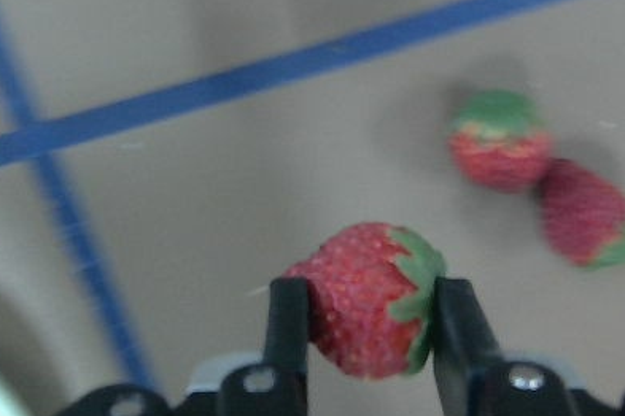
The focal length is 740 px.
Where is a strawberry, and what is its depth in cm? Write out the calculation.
Pixel: (372, 275)
Opposite edges: (344, 372), (374, 222)
Apparent size = √((374 − 344)² + (372 − 222)²) = 153 px
Real size ≈ 3.1 cm
Depth = focal length × real size / apparent size = 740 × 3.1 / 153 = 15.0 cm
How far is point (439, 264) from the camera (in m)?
0.156
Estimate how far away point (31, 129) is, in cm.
21.9
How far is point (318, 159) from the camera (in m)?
0.238
